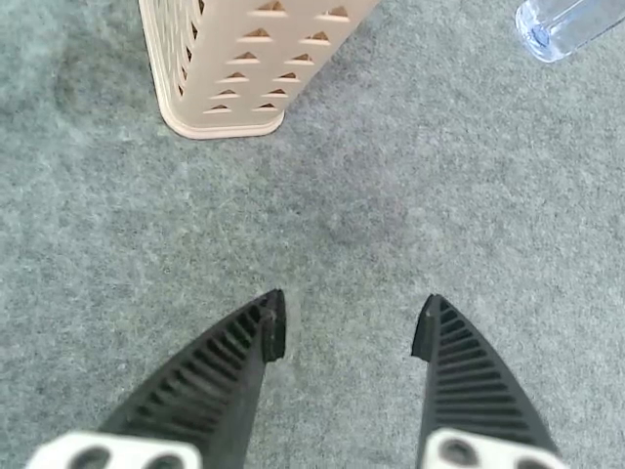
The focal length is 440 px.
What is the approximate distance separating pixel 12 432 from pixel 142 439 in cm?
15.2

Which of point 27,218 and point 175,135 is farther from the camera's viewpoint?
point 175,135

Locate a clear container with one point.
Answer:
(565, 24)

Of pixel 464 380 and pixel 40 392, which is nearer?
pixel 464 380

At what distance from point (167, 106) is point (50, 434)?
6.55 inches

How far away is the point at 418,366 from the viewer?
276mm

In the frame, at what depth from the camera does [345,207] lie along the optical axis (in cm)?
27.8

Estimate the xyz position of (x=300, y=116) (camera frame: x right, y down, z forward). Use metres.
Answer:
(-0.014, -0.074, 0.277)

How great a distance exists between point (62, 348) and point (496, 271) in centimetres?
27.4

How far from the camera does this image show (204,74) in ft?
0.634

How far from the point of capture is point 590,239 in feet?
1.229

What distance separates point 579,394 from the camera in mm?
332

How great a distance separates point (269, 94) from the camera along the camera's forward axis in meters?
0.220

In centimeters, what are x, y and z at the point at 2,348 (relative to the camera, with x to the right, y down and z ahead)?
(-13.7, 4.9, 18.8)

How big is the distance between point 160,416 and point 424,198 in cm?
25.3

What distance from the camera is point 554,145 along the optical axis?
37.9 centimetres

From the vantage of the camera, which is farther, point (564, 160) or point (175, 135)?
point (564, 160)

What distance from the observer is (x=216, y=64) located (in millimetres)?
187
